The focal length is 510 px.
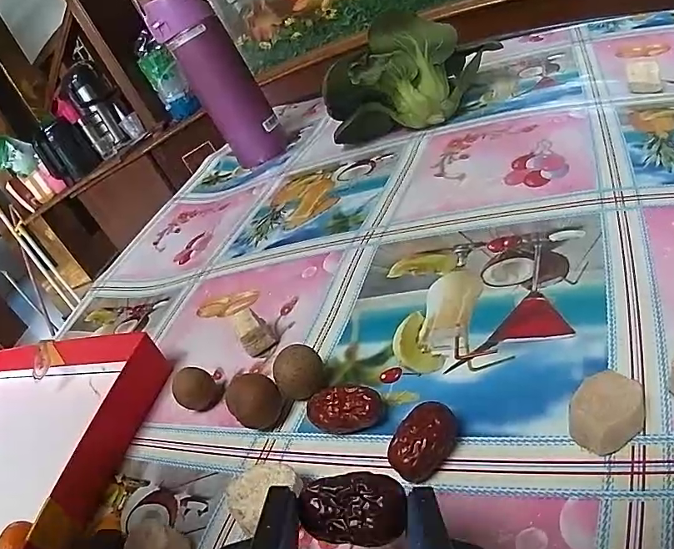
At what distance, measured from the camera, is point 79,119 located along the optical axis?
1676 millimetres

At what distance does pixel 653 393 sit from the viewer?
5.72 inches

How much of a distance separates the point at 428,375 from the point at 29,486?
9.75 inches

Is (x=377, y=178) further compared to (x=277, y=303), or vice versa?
(x=377, y=178)

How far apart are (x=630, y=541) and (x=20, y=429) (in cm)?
37.7

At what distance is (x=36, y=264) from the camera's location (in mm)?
1991

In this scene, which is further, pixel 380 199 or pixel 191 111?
pixel 191 111

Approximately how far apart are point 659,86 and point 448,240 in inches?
8.92

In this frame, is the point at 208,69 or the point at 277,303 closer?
the point at 277,303

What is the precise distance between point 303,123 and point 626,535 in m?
0.582

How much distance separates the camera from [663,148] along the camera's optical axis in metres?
0.255

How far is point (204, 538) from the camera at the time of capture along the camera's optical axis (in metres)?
0.180

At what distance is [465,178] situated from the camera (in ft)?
1.047

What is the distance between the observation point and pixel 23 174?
1745mm

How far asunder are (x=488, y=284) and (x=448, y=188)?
0.107 metres

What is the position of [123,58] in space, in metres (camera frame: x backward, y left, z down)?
(-1.473, 0.683, -0.728)

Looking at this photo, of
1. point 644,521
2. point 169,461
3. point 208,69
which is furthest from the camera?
point 208,69

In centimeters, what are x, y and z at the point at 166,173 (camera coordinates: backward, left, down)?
(-152.1, 52.6, -32.6)

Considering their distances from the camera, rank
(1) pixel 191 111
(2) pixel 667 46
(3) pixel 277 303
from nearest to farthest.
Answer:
(3) pixel 277 303, (2) pixel 667 46, (1) pixel 191 111

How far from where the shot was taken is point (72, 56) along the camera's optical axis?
1794 mm

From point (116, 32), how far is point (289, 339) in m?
1.619

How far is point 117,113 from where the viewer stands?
1688 mm

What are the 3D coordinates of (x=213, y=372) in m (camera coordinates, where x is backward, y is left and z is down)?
(-0.273, 0.068, 0.052)
